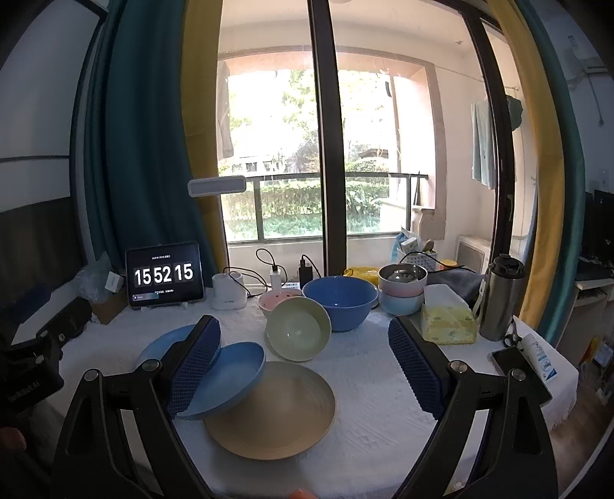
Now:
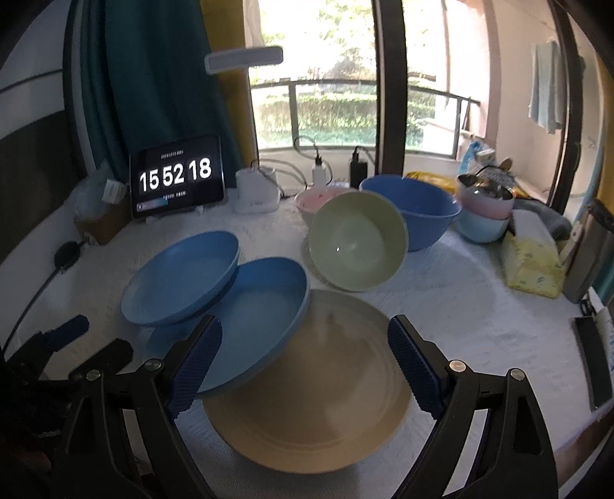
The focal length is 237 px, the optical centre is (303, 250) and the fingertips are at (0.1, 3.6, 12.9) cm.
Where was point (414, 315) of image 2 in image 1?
[342, 373]
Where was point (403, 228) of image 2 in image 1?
[328, 320]
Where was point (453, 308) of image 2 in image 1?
[373, 365]
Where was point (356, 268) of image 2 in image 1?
[301, 346]
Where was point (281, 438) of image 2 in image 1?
[253, 444]
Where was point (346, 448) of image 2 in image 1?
[293, 446]
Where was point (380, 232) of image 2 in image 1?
[317, 321]
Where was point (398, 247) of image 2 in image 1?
[326, 331]
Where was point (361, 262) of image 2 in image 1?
[304, 342]
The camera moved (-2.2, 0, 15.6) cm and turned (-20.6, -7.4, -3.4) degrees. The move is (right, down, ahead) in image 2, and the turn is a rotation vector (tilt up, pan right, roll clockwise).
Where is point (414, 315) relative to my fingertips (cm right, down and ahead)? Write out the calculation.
Match in image 1: (342, 373)
Lens distortion: too large to triangulate
Depth ≈ 24.9 cm
Right of the camera ≈ 13.0 cm
Down from the camera ≈ 7.6 cm
From the fingertips = (right, down, depth) − fingertips = (13.0, 7.6, 24.9) − (0.1, 3.6, 12.9) = (12.9, 4.0, 12.0) cm
Would the fingertips close on that exact spot? no
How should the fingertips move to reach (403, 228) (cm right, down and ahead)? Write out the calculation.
Match in image 1: (328, 320)
Lens distortion: too large to triangulate
Depth ≈ 25.2 cm
Right of the camera ≈ 11.4 cm
Down from the camera ≈ -2.5 cm
From the fingertips = (right, down, depth) − fingertips = (11.4, -2.5, 25.2) − (0.1, 3.6, 12.9) = (11.3, -6.1, 12.3) cm
Would the fingertips close on that exact spot? no
